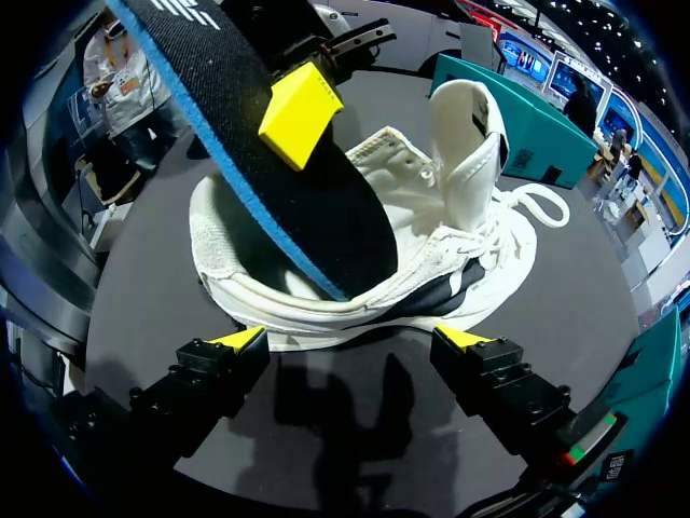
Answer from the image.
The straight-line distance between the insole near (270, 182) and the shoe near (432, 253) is 6.4 centimetres.
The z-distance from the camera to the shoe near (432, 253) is 8.6 centimetres.
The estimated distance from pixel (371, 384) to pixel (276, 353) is 7.6 centimetres.
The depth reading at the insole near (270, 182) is 6.3 centimetres.
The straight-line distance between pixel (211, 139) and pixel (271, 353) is 15.9 centimetres.
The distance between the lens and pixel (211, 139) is 4.5 centimetres.
